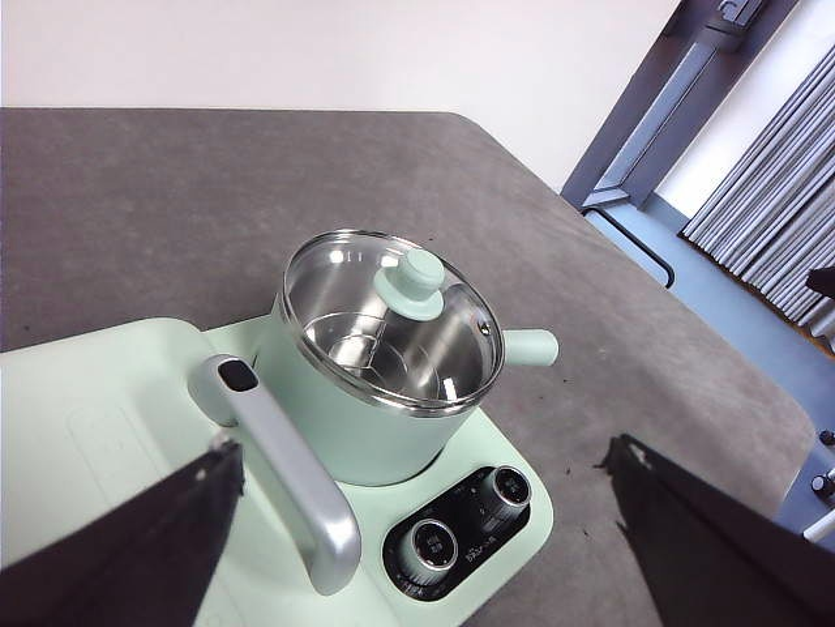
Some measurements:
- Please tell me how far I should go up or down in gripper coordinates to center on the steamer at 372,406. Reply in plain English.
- The up/down offset of the steamer at 372,406 from the tool axis, in gripper coordinates, is 99 mm down.
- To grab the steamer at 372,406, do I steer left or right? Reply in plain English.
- Horizontally, the steamer at 372,406 is offset from the gripper to the left.
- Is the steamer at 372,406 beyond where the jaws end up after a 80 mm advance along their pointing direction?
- Yes.
